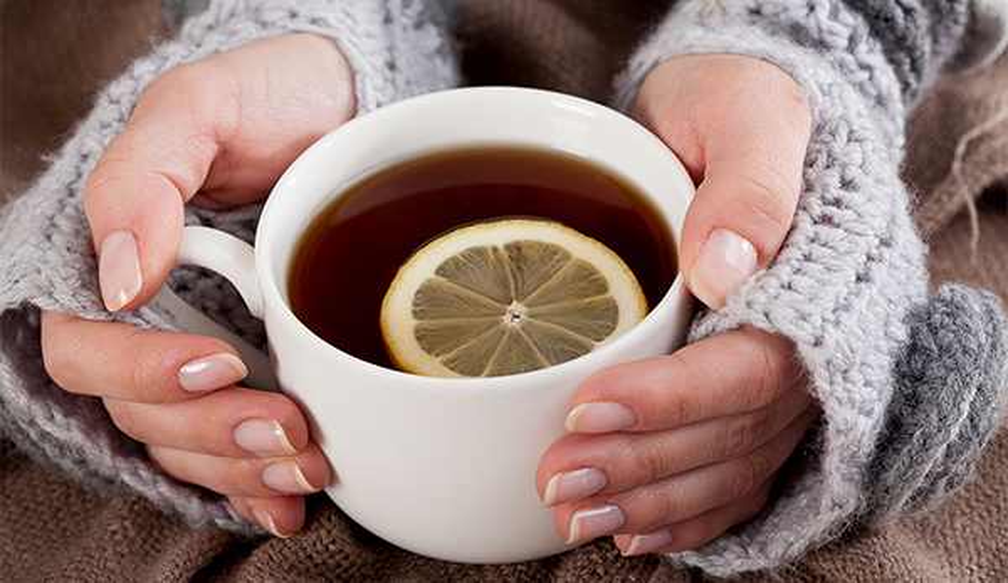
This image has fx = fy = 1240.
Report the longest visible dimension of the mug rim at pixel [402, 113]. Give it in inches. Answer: 3.9 in
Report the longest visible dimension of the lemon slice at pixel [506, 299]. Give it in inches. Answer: 2.3 in
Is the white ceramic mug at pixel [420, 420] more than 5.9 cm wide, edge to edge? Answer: Yes
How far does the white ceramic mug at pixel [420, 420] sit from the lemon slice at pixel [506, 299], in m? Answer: 0.051 m
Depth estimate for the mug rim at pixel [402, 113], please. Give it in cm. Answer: 29.7 cm
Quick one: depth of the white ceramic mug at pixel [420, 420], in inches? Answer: 9.3 in
